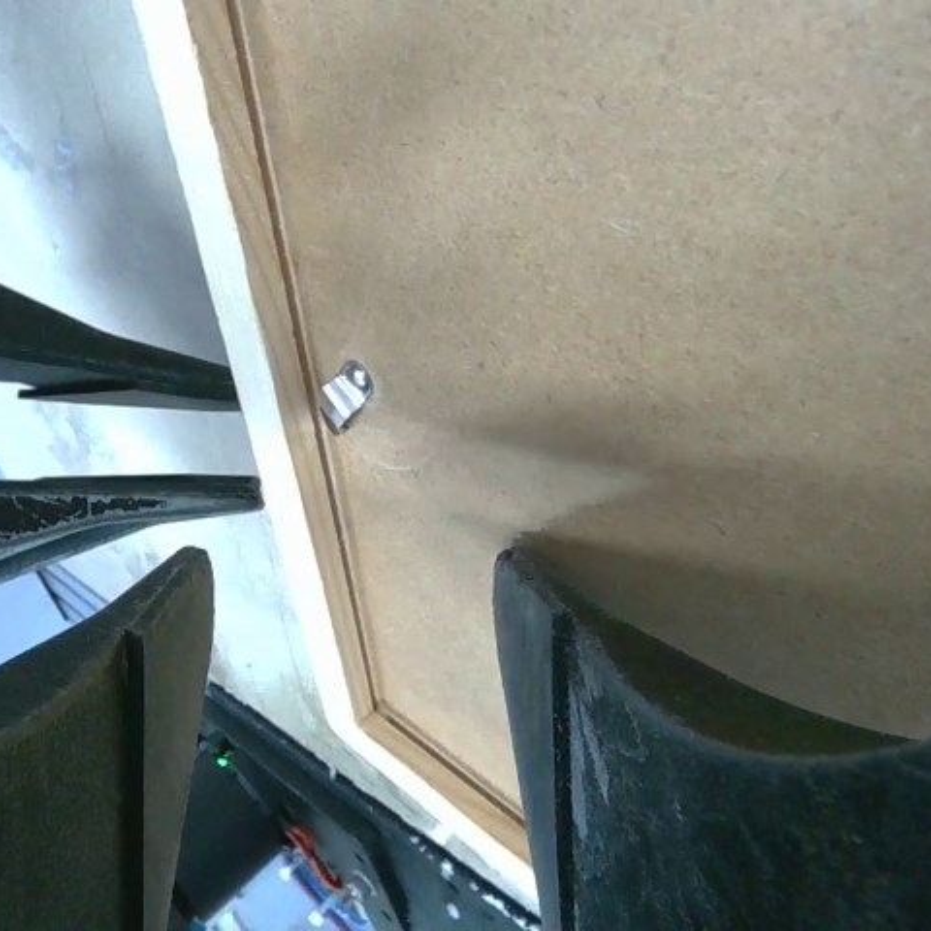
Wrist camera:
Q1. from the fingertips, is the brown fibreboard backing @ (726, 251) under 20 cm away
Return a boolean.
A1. true

